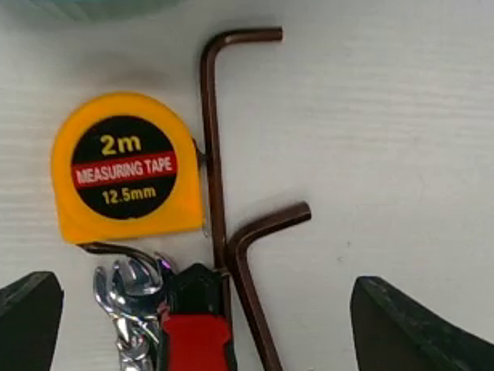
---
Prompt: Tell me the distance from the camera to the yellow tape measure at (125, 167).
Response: Approx. 238 mm

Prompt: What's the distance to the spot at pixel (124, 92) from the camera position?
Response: Approx. 242 mm

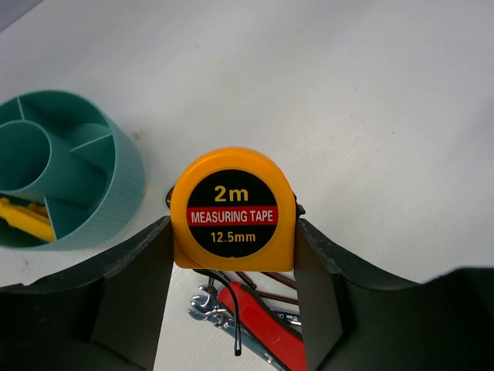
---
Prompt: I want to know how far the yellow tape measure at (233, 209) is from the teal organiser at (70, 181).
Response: Approx. 209 mm

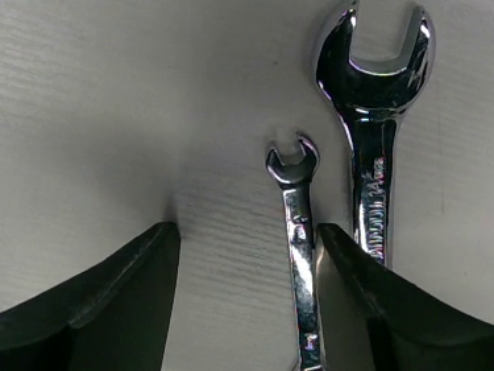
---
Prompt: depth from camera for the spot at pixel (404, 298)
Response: Approx. 89 mm

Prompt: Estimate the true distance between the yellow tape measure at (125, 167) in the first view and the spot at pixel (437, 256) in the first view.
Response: Approx. 147 mm

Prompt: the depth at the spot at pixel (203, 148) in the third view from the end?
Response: Approx. 263 mm

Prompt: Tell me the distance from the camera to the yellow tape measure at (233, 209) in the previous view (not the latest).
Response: Approx. 130 mm

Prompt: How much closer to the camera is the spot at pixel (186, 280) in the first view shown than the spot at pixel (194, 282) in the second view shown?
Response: 71 mm

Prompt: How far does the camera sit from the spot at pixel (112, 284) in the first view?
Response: Approx. 261 mm

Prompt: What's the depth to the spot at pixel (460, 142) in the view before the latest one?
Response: Approx. 348 mm

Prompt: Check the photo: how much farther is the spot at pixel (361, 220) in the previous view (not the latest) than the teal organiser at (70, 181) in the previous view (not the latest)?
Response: Approx. 62 mm

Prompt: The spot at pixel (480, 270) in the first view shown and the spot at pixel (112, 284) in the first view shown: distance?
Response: Approx. 167 mm

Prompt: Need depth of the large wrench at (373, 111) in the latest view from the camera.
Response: Approx. 128 mm

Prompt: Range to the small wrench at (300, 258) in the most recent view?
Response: Approx. 155 mm

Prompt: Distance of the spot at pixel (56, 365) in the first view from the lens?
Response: Approx. 264 mm

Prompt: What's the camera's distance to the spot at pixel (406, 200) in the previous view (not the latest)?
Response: Approx. 335 mm

